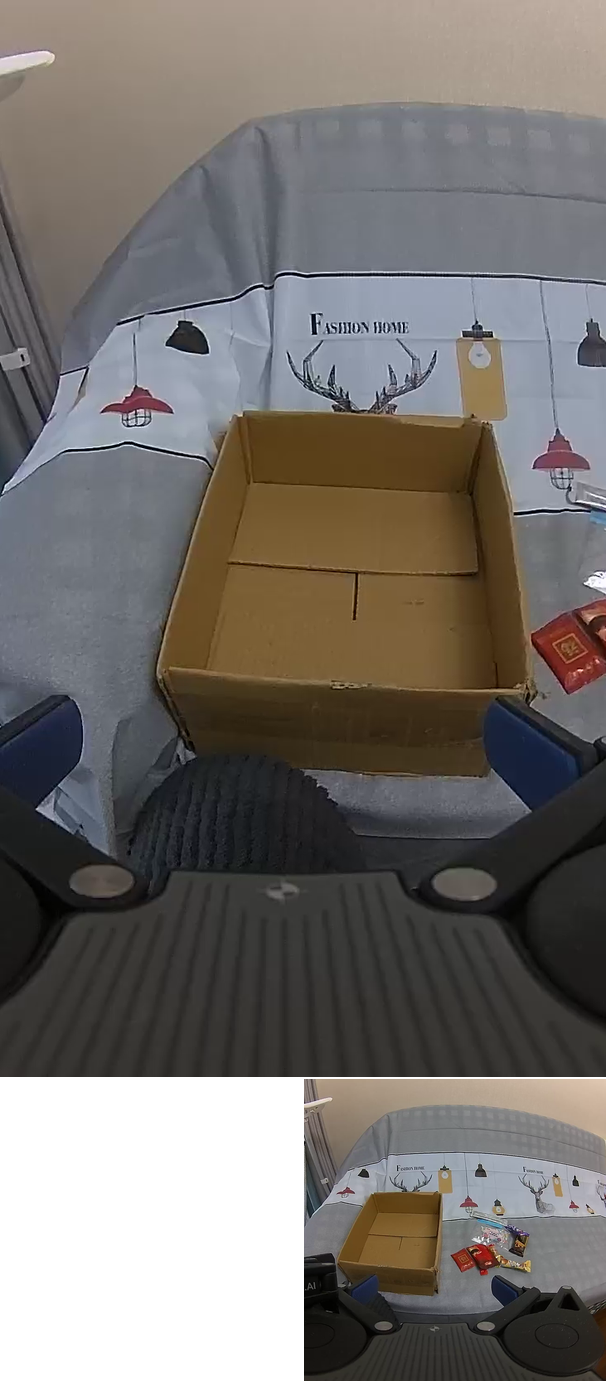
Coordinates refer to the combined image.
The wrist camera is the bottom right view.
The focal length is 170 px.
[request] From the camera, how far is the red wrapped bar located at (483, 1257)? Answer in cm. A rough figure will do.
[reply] It's roughly 56 cm from the lens.
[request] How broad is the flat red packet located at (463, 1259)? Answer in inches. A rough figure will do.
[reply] 2 in or so.
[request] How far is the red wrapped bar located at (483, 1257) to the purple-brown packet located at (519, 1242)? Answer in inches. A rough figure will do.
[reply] About 6 in.
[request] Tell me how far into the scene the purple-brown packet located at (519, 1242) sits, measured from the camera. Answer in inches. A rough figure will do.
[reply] Approximately 24 in.
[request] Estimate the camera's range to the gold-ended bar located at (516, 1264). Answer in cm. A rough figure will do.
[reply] That's 52 cm.
